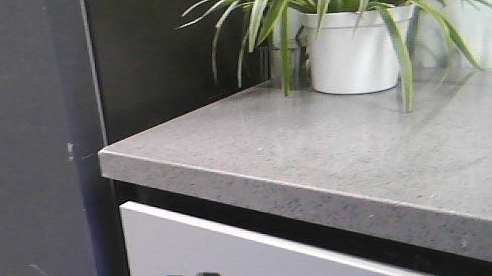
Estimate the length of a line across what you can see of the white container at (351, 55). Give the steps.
Actual size ~ 12.8 cm
Edge pixels: (349, 13), (353, 93)
Size in pixels = sqrt((353 - 349)**2 + (93 - 13)**2) = 80 px
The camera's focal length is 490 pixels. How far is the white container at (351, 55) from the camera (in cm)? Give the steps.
Depth = focal length * actual size / size in pixels = 490 * 12.8 / 80 = 78.4 cm
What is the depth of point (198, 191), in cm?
58.6
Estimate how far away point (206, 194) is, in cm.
58.1
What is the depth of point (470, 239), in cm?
41.2
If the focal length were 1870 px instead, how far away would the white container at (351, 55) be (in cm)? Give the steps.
Depth = focal length * actual size / size in pixels = 1870 * 12.8 / 80 = 299.2 cm
